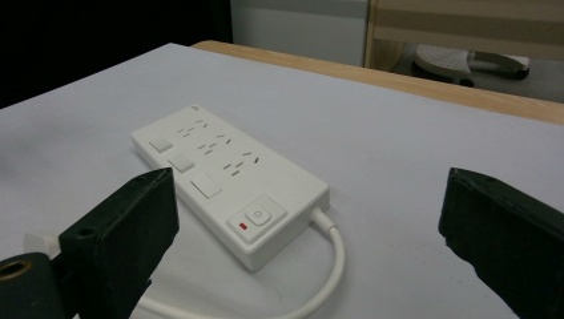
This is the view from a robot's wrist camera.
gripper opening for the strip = 8.7 cm
